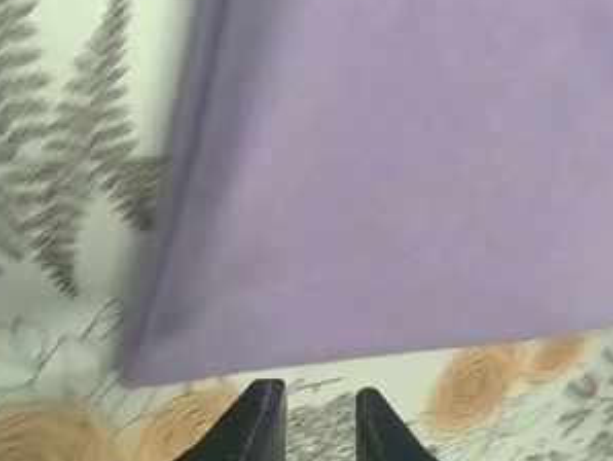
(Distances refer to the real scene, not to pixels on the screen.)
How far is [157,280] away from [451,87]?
7.6 cm

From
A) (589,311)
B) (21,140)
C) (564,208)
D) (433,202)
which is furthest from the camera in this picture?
(589,311)

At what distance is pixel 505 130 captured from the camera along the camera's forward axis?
0.195 metres

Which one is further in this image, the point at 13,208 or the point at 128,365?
the point at 128,365

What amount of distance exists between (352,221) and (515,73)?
51 millimetres

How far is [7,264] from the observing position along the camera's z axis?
0.484 feet

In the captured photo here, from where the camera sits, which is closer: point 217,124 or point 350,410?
point 217,124

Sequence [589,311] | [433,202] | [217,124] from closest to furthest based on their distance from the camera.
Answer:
[217,124]
[433,202]
[589,311]

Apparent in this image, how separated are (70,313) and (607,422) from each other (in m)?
0.257

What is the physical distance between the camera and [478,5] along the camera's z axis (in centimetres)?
17.2

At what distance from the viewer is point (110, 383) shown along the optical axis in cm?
17.4

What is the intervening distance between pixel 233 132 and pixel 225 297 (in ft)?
0.119

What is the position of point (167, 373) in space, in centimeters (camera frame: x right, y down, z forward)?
(-3.1, 3.2, 18.2)

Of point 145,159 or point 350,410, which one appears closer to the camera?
point 145,159

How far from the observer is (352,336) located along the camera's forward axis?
0.204 metres

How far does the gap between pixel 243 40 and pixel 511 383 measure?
168mm

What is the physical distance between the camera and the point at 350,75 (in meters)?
0.165

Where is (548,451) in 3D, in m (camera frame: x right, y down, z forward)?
(0.098, 0.089, 0.317)

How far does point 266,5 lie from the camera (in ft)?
0.504

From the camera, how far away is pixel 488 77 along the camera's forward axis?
184 mm

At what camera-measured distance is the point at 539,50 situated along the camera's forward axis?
7.42 inches

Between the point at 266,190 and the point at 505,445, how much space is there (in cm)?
17.6

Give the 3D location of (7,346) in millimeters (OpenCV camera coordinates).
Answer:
(-58, 22, 155)
